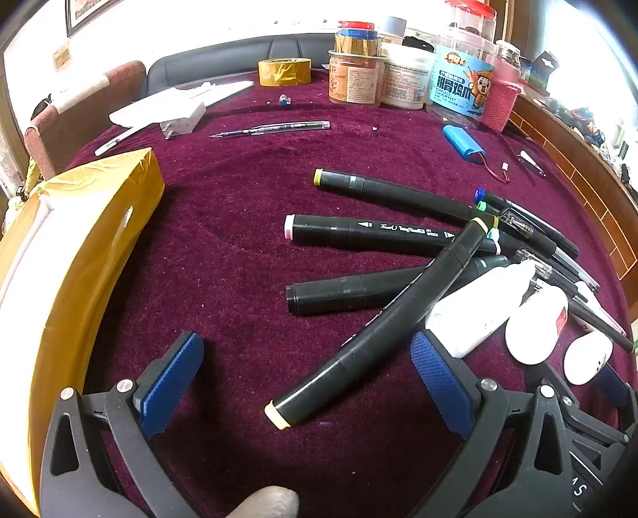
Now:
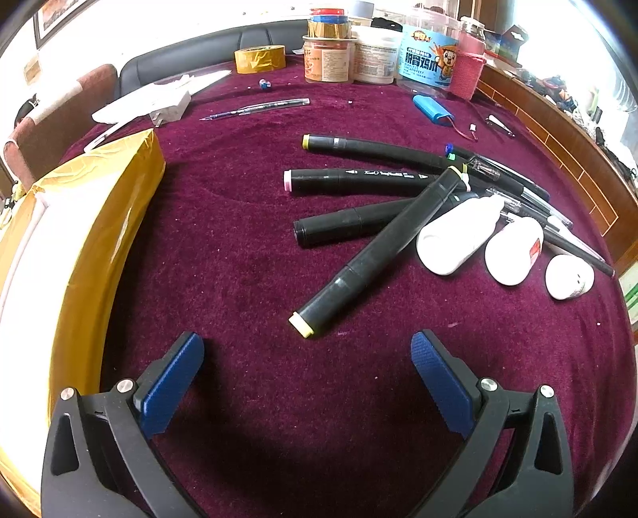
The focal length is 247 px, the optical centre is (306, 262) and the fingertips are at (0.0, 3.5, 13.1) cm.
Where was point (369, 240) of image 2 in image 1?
[373, 313]
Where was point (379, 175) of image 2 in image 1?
[397, 231]
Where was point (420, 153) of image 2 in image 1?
[448, 202]
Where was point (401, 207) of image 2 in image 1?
[413, 278]
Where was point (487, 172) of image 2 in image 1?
[520, 228]
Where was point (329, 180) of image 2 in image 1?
[337, 232]
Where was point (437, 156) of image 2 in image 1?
[466, 206]
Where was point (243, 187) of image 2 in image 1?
[239, 228]
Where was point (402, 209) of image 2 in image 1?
[413, 282]
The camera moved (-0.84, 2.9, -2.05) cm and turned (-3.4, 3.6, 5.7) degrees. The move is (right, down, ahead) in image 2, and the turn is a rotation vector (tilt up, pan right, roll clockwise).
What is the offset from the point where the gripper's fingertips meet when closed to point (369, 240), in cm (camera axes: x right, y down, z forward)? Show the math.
Same point in image 1: (373, 313)
Lens distortion: small
Without the rotation = (373, 313) rotated by (3.4, -3.6, -5.7) degrees = (360, 291)
Disparity in y = 291 - 240 = 51 px
Pixels from centre = 291 - 262 = 29 px
Depth = (focal length × move down - pixels from centre × move ahead) / disparity = (247 × 2.9 - 29 × (-2.05)) / 51 = (716.3 - (-59.45)) / 51 = 775.75 / 51 = 15.2 cm
Right of the camera = (x - centre x) × depth / focal length = (369 - 306) × 15.2 / 247 = 3.9 cm
Down from the camera = (y - centre y) × depth / focal length = (240 - 262) × 15.2 / 247 = -1.4 cm
Offset = (right, down, depth) - fingertips = (3.9, -1.4, 15.2) - (0.0, 3.5, 13.1) = (3.9, -4.9, 2.1) cm
Between the fingers? no
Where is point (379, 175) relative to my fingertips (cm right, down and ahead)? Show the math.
Same point in image 1: (397, 231)
Lens distortion: too large to triangulate
Depth ≈ 15.7 cm
Right of the camera ≈ 5.0 cm
Down from the camera ≈ -5.9 cm
Offset = (right, down, depth) - fingertips = (5.0, -5.9, 15.7) - (0.0, 3.5, 13.1) = (5.0, -9.4, 2.6) cm
Between the fingers? no
